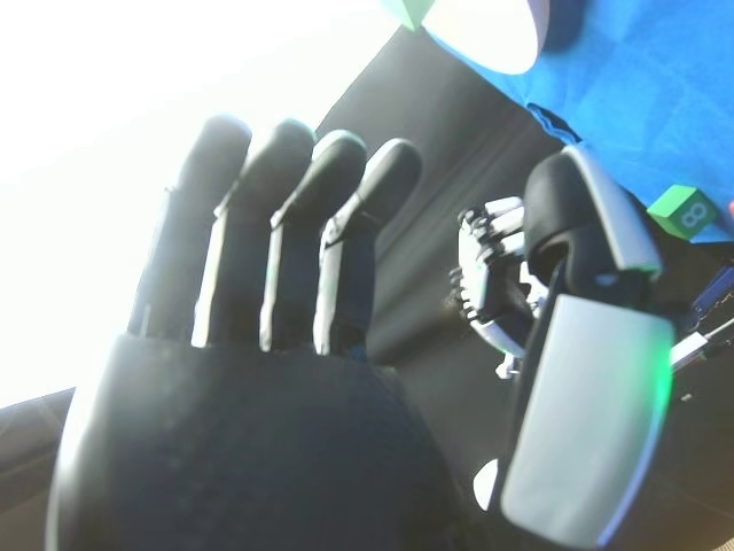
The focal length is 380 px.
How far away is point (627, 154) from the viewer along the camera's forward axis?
329mm

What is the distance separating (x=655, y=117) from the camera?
0.249 metres

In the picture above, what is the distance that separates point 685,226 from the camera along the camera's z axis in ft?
0.978

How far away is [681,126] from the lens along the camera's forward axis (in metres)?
0.236

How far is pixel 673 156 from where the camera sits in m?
0.275

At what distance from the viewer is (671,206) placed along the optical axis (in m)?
0.299

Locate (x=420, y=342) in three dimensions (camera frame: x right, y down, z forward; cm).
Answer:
(8.8, 8.4, 81.5)

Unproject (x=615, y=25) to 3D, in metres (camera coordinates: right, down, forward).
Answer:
(0.129, -0.151, 0.201)

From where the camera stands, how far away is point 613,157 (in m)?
0.359

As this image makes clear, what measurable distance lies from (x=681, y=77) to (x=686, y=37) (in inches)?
1.22

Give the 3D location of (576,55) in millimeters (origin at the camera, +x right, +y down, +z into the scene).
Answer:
(133, -167, 252)

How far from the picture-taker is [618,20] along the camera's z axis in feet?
0.641

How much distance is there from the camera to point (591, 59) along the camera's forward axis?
0.798 feet
